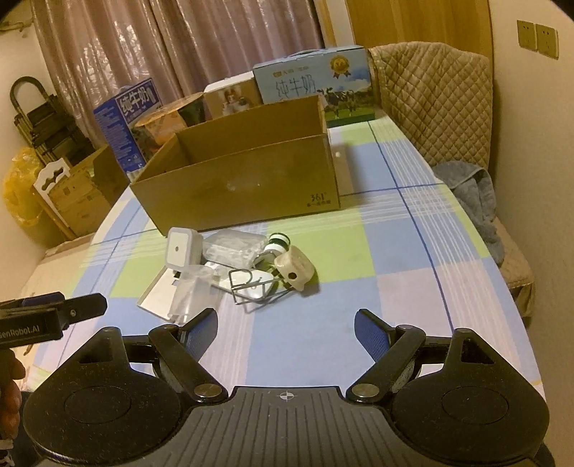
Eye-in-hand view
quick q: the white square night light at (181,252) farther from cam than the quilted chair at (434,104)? No
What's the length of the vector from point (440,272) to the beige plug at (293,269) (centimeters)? 17.9 centimeters
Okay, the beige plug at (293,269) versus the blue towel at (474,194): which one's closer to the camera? The beige plug
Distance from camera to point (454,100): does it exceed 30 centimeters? Yes
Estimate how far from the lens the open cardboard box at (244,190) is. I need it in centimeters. 39.2 centimeters
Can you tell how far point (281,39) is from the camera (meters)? 1.157 meters
